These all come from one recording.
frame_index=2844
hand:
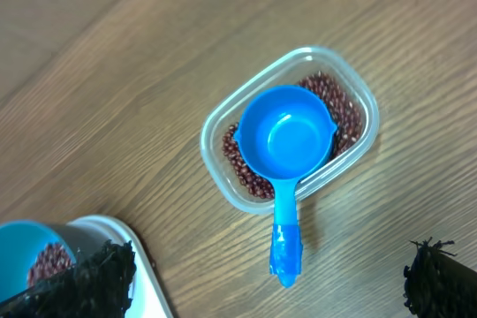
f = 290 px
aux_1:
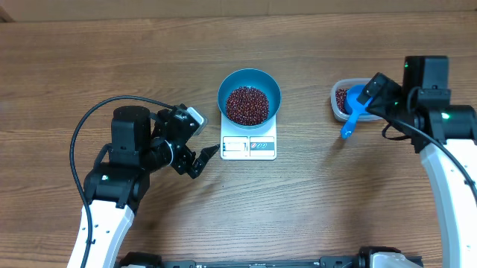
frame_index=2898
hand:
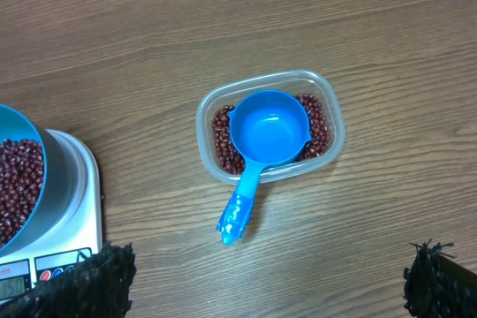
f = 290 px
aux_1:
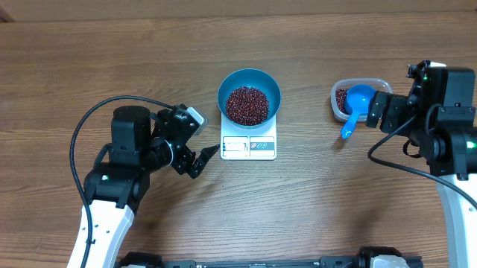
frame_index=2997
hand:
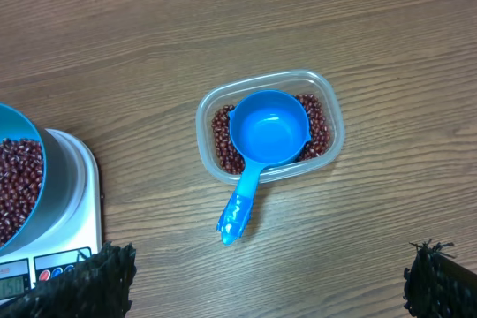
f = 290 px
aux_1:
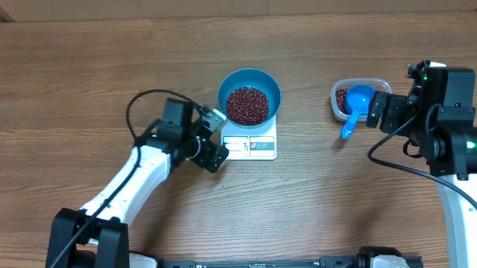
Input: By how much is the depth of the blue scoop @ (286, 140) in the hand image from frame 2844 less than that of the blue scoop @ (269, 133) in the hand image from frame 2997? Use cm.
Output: 5.9
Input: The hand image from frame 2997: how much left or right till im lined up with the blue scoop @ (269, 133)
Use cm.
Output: left 0.8
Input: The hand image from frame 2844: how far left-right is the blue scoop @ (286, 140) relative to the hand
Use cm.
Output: right 1.1
